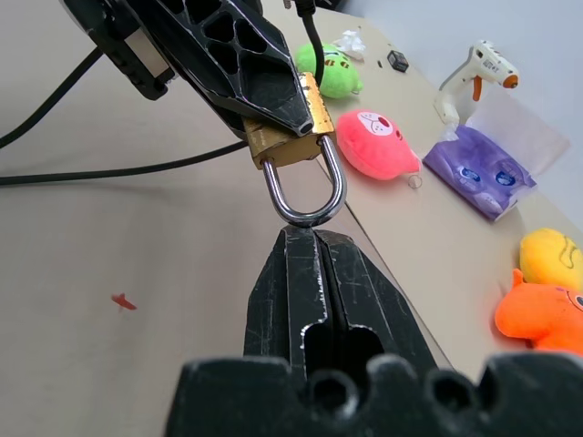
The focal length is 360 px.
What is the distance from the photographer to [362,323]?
6.1cm

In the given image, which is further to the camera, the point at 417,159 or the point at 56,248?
the point at 417,159

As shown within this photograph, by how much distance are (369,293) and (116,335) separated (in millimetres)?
187

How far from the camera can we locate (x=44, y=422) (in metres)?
0.169

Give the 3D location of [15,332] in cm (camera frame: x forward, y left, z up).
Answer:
(18.8, 14.5, -6.1)

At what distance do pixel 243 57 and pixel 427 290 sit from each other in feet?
0.968

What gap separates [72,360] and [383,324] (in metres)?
0.192

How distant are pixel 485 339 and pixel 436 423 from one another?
1.068ft

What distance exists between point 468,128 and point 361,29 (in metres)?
0.405

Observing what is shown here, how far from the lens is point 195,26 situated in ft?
0.309

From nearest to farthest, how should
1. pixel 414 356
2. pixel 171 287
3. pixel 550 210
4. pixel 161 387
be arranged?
pixel 414 356 < pixel 161 387 < pixel 171 287 < pixel 550 210

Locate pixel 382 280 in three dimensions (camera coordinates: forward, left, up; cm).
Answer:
(7.2, -1.9, -1.3)

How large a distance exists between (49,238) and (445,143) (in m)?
0.444

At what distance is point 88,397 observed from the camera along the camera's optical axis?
0.182 metres

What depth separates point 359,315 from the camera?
63mm

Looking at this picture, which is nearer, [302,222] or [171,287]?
[302,222]

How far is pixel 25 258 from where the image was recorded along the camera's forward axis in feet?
0.699

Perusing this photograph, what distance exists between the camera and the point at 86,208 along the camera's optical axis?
9.77 inches

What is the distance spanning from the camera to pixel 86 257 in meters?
0.228

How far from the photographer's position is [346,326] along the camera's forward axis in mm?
62

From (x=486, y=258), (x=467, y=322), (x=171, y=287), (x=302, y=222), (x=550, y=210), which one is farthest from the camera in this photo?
(x=550, y=210)

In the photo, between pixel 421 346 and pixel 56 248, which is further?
pixel 56 248

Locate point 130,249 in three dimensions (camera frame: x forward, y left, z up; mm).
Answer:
(242, 107, -22)
